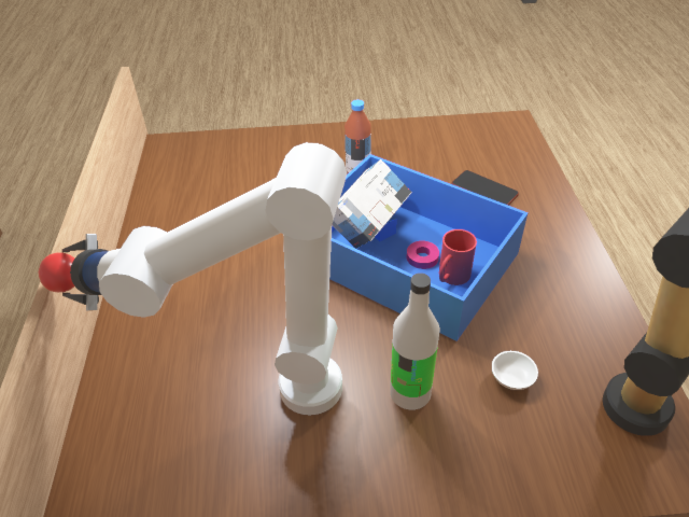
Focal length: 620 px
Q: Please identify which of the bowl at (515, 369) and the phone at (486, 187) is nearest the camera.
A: bowl
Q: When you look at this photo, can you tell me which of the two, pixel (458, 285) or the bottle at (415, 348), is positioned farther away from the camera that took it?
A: pixel (458, 285)
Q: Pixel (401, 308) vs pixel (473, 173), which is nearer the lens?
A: pixel (401, 308)
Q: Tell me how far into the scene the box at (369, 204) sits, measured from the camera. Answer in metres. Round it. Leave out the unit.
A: 1.3
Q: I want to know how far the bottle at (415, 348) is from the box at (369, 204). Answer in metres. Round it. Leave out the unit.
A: 0.4
